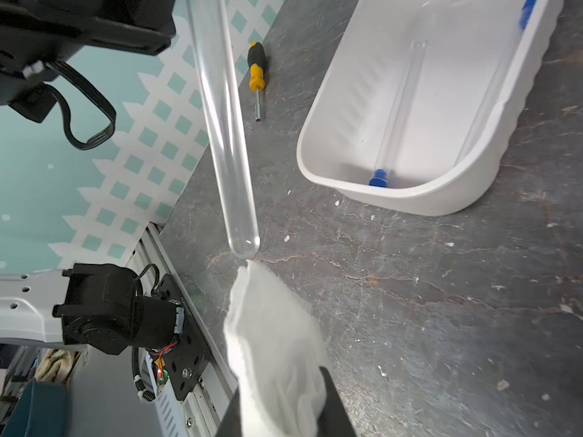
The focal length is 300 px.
The fingertips would draw even with the test tube @ (x=392, y=139) after a forward move of 234 mm.
Seen from the wrist camera, the test tube @ (x=392, y=139) sits off the gripper axis vertically, at 29 mm up.
The side offset from the fingertips to the test tube @ (x=392, y=139) works out to 107 mm right.
